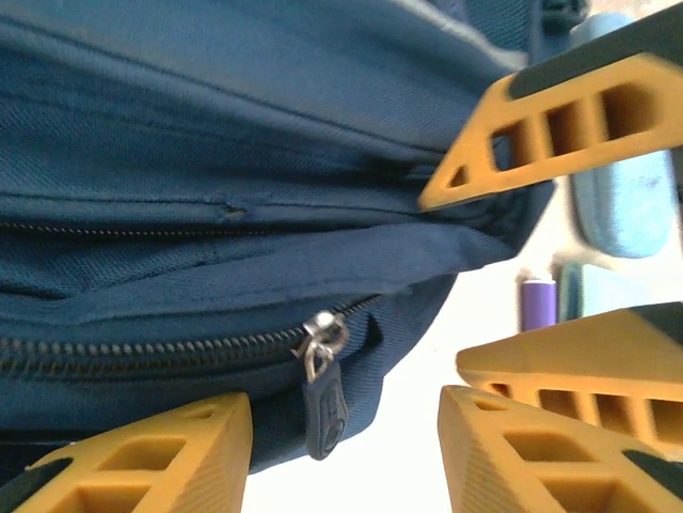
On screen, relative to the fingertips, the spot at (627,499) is lower.
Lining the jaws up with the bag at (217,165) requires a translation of 2.7 centimetres left and 4.9 centimetres up.
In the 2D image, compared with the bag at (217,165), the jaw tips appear lower.
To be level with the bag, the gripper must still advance 2.1 centimetres.
